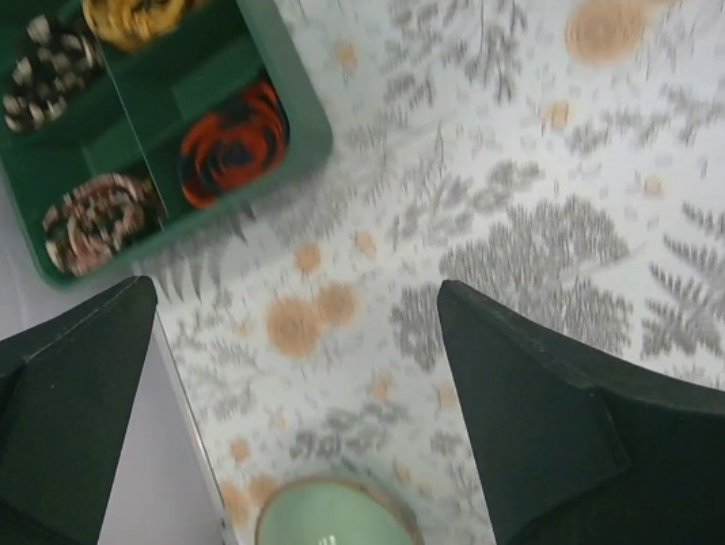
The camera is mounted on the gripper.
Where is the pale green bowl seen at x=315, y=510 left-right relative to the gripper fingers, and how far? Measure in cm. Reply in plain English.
About 1.2 cm right.
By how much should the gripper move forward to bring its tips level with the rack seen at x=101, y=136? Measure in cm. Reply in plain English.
Around 26.9 cm to go.
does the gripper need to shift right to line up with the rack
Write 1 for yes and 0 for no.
0
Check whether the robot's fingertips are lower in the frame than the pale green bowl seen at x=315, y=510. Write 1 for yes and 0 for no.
0.
